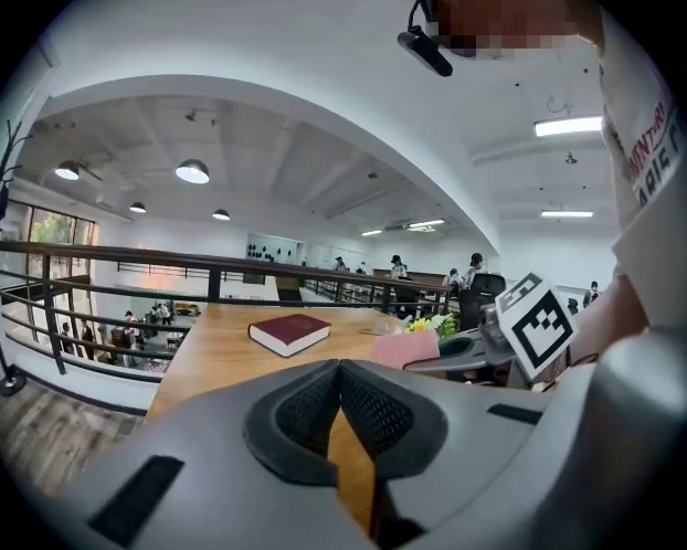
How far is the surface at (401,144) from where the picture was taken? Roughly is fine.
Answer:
1.2 meters
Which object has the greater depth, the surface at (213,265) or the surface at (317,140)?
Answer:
The surface at (317,140)
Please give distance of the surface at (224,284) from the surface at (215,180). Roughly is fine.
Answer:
3.4 meters
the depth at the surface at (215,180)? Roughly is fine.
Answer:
4.0 meters
